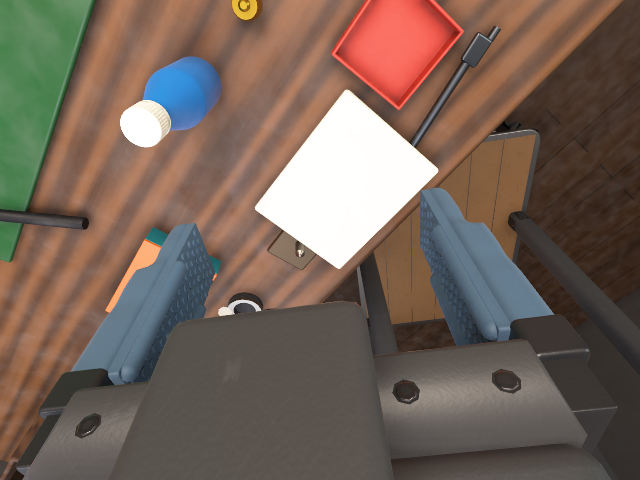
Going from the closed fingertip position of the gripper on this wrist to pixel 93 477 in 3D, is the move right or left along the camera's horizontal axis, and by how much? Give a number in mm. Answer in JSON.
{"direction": "left", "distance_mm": 34}

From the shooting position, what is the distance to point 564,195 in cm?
130.3

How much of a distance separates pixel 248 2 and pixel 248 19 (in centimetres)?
1.4

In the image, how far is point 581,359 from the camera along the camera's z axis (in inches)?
2.99

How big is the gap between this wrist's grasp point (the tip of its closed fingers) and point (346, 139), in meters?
0.266

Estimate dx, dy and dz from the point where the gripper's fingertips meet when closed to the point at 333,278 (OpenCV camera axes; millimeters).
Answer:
(24, 60, 371)

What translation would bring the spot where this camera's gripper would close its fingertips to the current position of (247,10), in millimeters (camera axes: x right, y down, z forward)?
(-59, -197, 155)

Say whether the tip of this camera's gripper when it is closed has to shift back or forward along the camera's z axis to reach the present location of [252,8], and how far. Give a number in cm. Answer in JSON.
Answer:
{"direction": "forward", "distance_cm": 15.8}

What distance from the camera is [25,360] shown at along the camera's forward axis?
618 mm

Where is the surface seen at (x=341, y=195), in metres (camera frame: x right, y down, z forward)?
(0.026, -0.053, 0.431)

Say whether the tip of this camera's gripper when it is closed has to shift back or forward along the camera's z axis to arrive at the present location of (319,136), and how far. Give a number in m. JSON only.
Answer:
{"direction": "forward", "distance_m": 0.241}

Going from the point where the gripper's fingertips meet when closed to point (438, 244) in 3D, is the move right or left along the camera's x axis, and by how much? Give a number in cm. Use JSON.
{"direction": "right", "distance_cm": 4.3}

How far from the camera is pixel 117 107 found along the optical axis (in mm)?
386

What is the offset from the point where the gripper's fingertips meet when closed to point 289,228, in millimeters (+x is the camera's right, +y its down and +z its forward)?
(-35, -12, 299)

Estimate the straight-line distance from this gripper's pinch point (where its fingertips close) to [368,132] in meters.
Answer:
0.268

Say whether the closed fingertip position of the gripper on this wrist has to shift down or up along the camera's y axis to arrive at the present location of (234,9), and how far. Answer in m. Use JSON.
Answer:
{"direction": "up", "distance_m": 0.201}

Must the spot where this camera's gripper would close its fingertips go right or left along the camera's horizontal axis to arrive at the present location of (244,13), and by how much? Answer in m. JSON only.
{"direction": "left", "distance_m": 0.063}

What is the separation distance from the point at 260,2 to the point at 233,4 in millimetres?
25

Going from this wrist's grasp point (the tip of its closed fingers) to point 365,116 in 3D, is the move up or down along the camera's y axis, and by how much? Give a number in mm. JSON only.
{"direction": "up", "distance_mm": 130}
